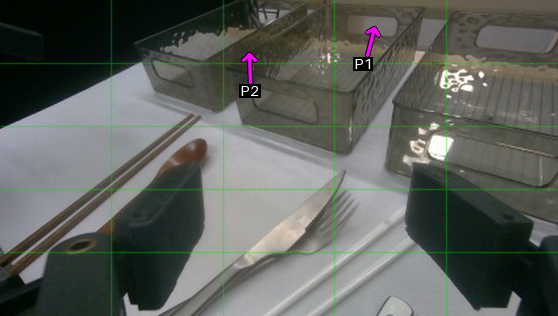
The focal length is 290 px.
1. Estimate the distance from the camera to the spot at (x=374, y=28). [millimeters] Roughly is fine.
Close to 456 mm.
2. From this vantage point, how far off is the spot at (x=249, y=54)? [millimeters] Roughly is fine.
Depth: 353 mm.
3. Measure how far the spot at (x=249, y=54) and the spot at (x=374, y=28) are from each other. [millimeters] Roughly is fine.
About 230 mm.
